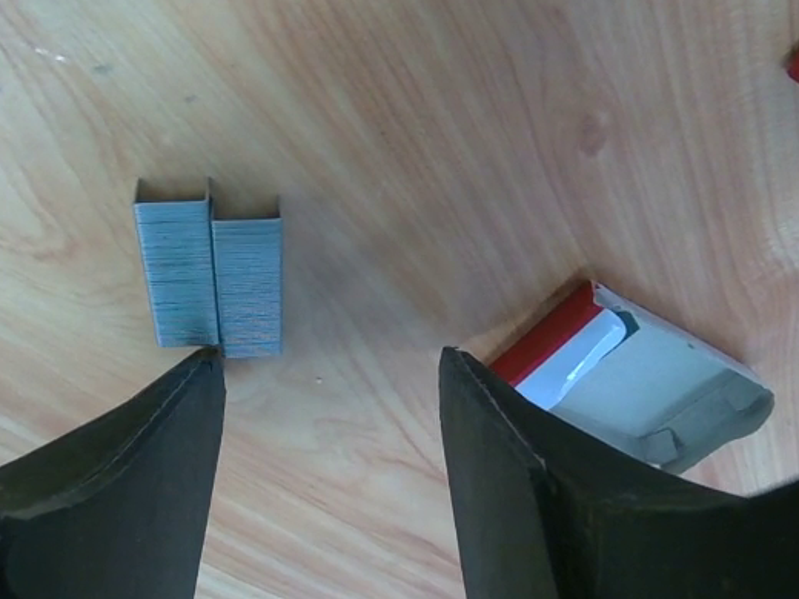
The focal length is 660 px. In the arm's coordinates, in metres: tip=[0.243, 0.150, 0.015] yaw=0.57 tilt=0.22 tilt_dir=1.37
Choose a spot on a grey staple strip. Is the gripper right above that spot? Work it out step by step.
Grey staple strip: at (245, 238)
Going straight down, the gripper lands at: (303, 350)
Gap right in the picture ≈ -0.010 m
Gap up in the picture ≈ 0.038 m
Picture right, in the arm's axes = (cos(yaw), sin(yaw)) = (cos(0.57), sin(0.57)) = (0.842, 0.540)
Picture up, in the arm's axes = (-sin(yaw), cos(yaw)) = (-0.540, 0.842)
Move = gap right · picture right + gap up · picture up = -0.010 · (0.842, 0.540) + 0.038 · (-0.540, 0.842) = (-0.029, 0.027) m
Goal = tip + move = (0.243, 0.150) + (-0.029, 0.027) = (0.214, 0.177) m
Length of the move = √((-0.029)² + 0.027²) = 0.040 m
Lined up (within 0.02 m)? 0.040 ≥ 0.02, so no
